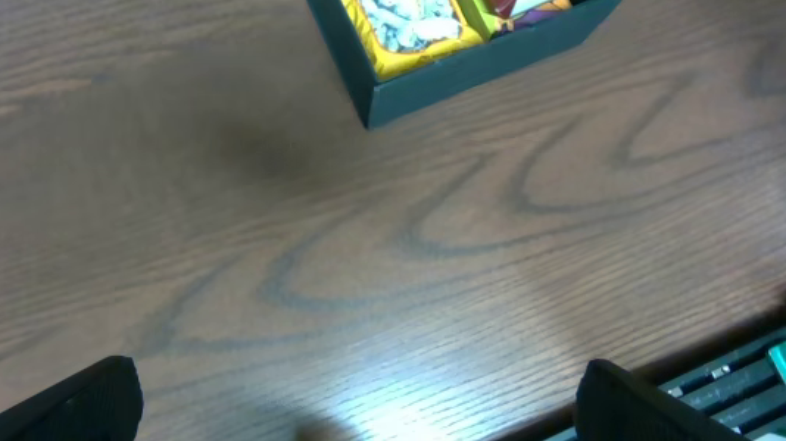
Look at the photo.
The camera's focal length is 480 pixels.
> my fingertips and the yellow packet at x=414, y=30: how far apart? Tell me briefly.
The gap between the jaw tips and the yellow packet at x=414, y=30 is about 32.8 centimetres.
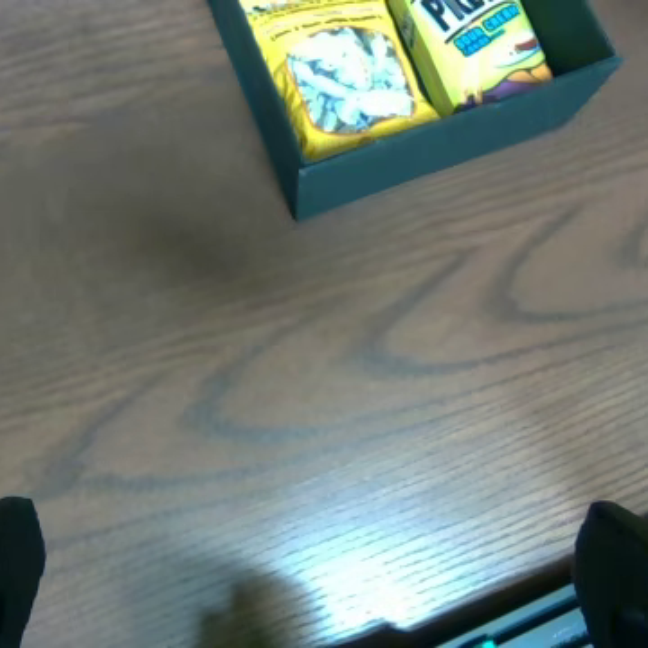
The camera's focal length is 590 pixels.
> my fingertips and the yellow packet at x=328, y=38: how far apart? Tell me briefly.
The gap between the jaw tips and the yellow packet at x=328, y=38 is about 35.4 centimetres.
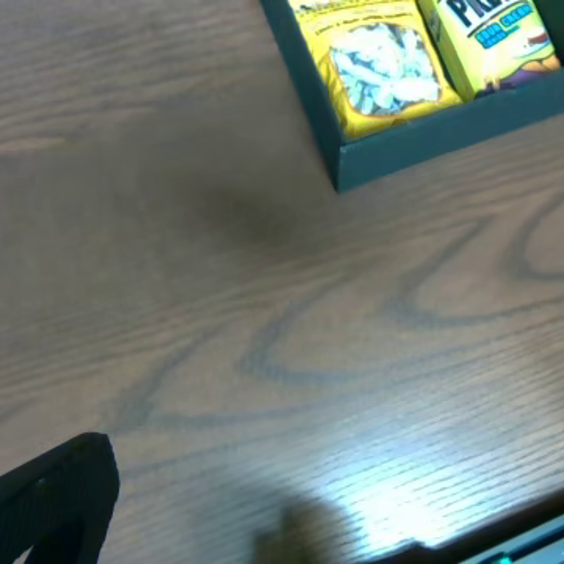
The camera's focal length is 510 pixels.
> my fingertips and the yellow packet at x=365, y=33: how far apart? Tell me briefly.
The gap between the jaw tips and the yellow packet at x=365, y=33 is about 35.4 centimetres.
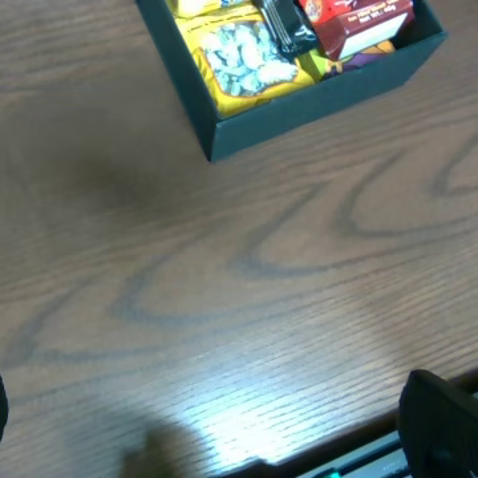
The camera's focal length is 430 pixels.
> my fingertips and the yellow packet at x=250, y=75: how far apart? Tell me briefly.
The gap between the jaw tips and the yellow packet at x=250, y=75 is about 32.5 centimetres.
